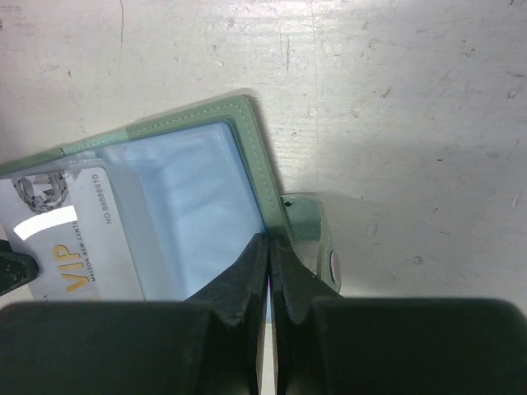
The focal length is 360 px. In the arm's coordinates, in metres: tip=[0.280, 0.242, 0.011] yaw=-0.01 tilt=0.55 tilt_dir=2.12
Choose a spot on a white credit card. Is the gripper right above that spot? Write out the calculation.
White credit card: at (54, 206)
Where the gripper would land: (273, 234)
Error right in the picture ≈ -0.101 m
Error up in the picture ≈ 0.007 m
Picture right, in the arm's axes = (cos(yaw), sin(yaw)) = (cos(-0.01), sin(-0.01)) = (1.000, -0.010)
Picture up, in the arm's axes = (-sin(yaw), cos(yaw)) = (0.010, 1.000)
Move = error right * picture right + error up * picture up = -0.101 * (1.000, -0.010) + 0.007 * (0.010, 1.000) = (-0.101, 0.008) m
Target = tip + move = (0.280, 0.242) + (-0.101, 0.008) = (0.179, 0.250) m
Distance to move = sqrt((-0.101)^2 + 0.008^2) = 0.101 m
Lined up (within 0.02 m)? 0.101 >= 0.02, so no
